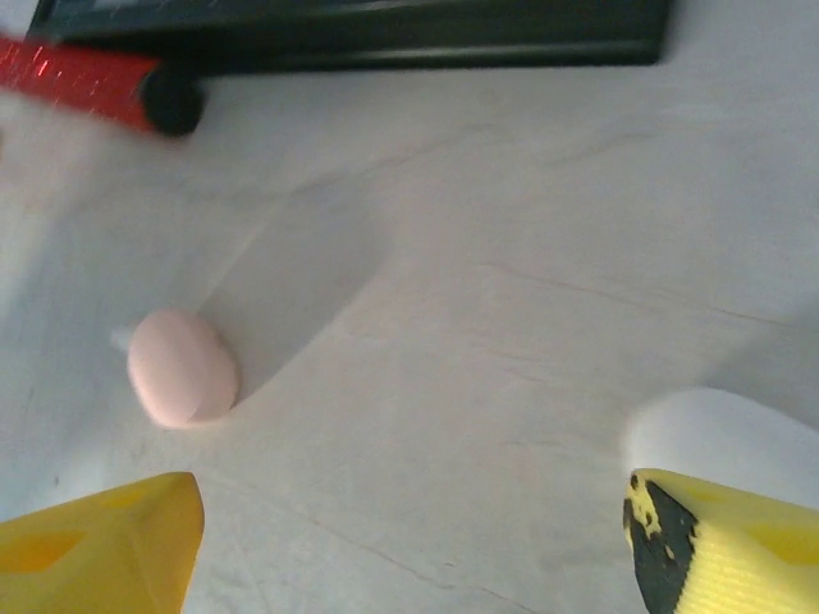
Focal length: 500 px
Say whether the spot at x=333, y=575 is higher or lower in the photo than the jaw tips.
In the photo, the spot at x=333, y=575 appears lower than the jaw tips.
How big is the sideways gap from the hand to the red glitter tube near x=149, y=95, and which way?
The lateral move that lines the hand up with the red glitter tube near x=149, y=95 is 13.5 cm to the left.
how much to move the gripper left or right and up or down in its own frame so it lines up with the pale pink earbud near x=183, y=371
The sideways and vertical offset from the gripper's axis to the pale pink earbud near x=183, y=371 is 9.9 cm to the left and 5.0 cm down.
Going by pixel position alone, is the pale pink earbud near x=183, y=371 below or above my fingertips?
In the 2D image, the pale pink earbud near x=183, y=371 is above the fingertips.
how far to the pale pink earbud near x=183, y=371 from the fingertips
Straight-line range from the fingertips to the pale pink earbud near x=183, y=371: 16.2 cm.
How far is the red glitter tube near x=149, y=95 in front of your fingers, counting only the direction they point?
Counting only the direction the gripper points, the red glitter tube near x=149, y=95 is ahead of the jaw tips by 21.4 cm.
